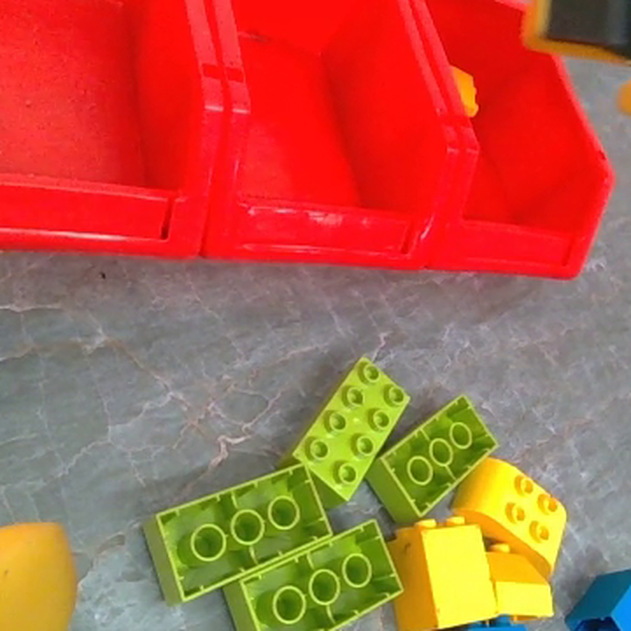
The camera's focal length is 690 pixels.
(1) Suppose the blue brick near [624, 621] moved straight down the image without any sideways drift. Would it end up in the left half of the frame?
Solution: No
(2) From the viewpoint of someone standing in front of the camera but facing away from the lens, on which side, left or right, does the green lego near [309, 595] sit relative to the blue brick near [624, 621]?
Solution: Left
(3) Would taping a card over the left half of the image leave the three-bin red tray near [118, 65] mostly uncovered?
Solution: No
